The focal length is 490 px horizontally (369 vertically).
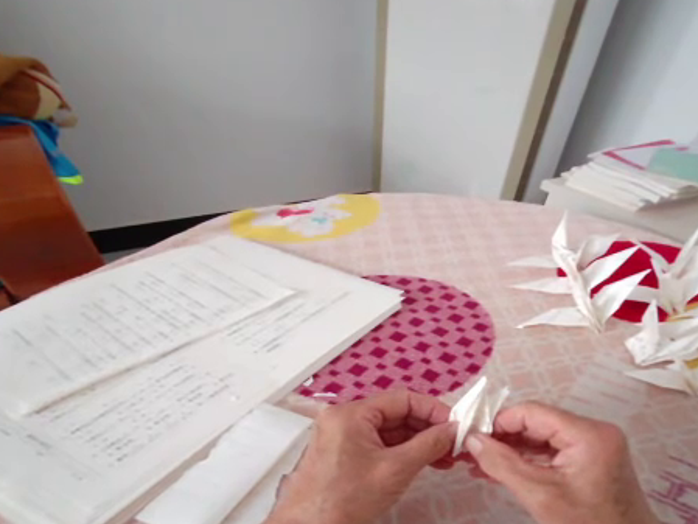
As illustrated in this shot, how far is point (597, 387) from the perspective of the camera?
384mm

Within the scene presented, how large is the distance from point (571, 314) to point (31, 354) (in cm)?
49.5

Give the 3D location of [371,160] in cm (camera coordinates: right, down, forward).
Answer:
(7.8, -36.3, 155.0)

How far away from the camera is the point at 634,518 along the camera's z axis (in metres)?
0.193

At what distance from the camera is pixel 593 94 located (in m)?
1.411

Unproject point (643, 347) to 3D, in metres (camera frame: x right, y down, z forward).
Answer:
(0.269, 0.101, 0.410)

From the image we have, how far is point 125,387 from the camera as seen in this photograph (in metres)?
0.387

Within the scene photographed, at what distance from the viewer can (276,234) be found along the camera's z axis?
0.666 meters

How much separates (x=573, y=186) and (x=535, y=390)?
799 mm

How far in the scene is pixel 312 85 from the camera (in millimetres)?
1350

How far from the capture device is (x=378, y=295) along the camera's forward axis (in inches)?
20.17

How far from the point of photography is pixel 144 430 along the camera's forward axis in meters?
0.343

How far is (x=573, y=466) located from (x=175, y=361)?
329 mm

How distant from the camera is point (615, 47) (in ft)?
4.468

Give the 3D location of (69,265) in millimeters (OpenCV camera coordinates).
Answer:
(-417, 20, 808)

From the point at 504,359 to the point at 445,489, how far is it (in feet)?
0.576
